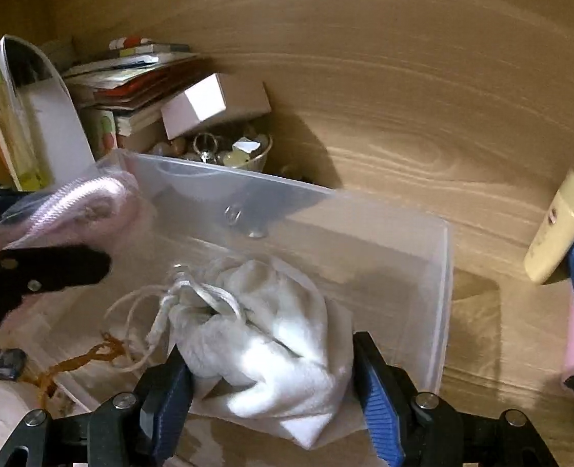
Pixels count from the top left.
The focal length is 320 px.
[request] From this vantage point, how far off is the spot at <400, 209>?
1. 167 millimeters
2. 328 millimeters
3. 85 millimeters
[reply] 1. 167 millimeters
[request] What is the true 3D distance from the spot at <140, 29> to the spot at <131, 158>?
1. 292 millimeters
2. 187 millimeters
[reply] 2. 187 millimeters
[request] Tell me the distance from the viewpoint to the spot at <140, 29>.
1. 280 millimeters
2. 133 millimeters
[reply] 1. 280 millimeters
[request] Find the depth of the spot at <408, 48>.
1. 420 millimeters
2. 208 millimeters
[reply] 2. 208 millimeters
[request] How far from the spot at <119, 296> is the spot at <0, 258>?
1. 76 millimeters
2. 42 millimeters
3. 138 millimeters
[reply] 3. 138 millimeters
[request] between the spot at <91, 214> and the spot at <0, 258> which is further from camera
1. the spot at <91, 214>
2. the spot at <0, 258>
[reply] 1. the spot at <91, 214>
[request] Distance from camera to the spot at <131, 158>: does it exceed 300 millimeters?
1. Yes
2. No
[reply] 2. No
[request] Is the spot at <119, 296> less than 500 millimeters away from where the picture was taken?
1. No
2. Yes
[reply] 2. Yes
